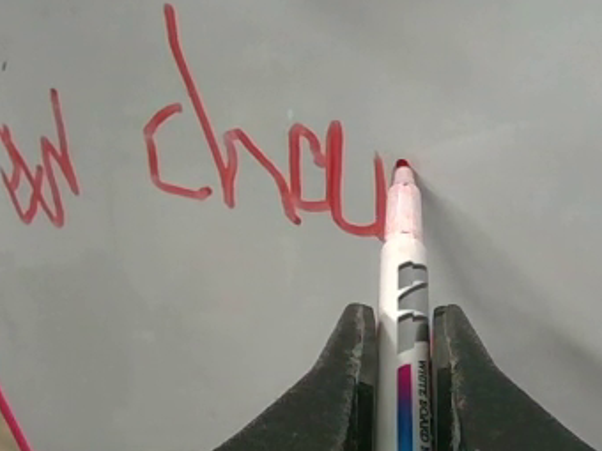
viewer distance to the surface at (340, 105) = 19.0cm.
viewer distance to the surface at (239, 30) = 19.6cm.
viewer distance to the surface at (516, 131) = 16.9cm.
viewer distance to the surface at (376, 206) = 19.9cm.
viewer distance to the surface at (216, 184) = 22.5cm.
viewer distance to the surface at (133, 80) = 22.2cm.
